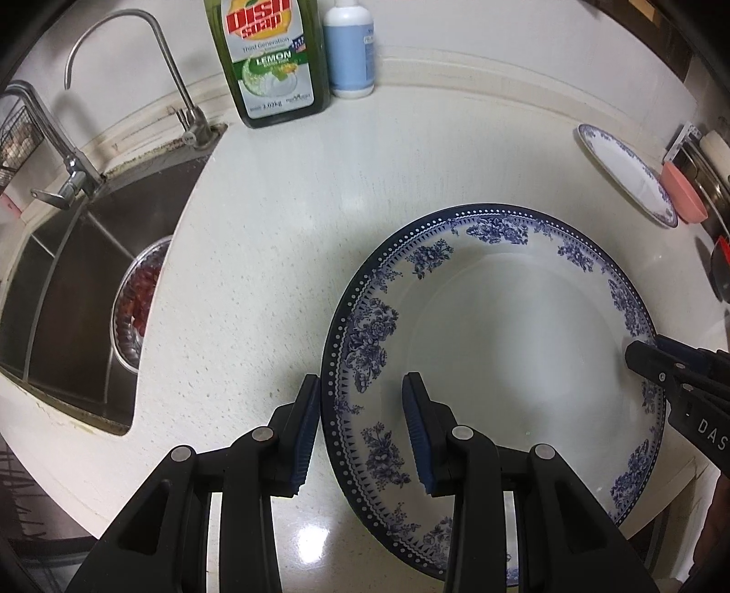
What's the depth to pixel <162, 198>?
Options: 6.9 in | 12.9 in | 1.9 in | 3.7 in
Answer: 12.9 in
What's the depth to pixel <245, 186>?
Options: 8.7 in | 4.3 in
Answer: 8.7 in
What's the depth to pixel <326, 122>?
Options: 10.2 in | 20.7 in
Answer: 10.2 in
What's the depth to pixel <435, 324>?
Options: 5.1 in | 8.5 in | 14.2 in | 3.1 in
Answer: 5.1 in
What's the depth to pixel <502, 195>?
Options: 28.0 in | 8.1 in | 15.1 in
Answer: 8.1 in
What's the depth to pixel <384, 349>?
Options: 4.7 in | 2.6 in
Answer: 4.7 in
